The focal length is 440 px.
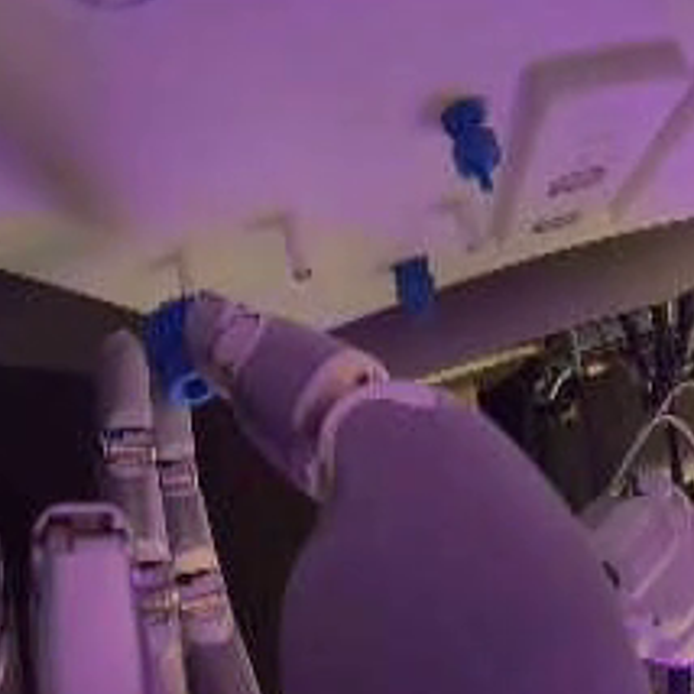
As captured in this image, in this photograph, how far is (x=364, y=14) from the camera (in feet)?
0.29

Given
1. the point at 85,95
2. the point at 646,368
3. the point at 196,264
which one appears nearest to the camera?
the point at 85,95

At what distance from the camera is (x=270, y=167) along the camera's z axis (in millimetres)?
130

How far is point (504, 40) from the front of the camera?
105mm

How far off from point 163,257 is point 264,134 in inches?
2.44

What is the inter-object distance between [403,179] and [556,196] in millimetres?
72

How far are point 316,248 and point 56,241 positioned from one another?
103mm

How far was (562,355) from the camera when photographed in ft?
4.23

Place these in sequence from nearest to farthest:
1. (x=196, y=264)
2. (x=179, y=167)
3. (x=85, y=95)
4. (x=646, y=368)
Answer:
(x=85, y=95)
(x=179, y=167)
(x=196, y=264)
(x=646, y=368)

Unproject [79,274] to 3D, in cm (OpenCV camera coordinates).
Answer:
(-9.4, -2.6, 14.1)

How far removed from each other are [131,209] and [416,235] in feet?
0.41

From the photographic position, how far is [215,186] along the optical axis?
129 millimetres

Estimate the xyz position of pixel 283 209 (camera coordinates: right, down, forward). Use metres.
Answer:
(-0.021, -0.039, 0.153)

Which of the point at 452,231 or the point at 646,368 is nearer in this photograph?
the point at 452,231

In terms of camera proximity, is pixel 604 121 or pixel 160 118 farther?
pixel 604 121

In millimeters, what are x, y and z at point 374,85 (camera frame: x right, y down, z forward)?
(8, -55, 112)

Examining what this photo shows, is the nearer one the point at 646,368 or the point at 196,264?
the point at 196,264

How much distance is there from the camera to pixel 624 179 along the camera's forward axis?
17.8cm

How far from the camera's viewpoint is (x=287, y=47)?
92 millimetres

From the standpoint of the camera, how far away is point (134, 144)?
0.10 m

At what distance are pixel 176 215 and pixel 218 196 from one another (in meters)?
0.01

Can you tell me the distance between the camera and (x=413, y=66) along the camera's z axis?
0.11 meters

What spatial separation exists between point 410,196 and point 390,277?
7.8 centimetres
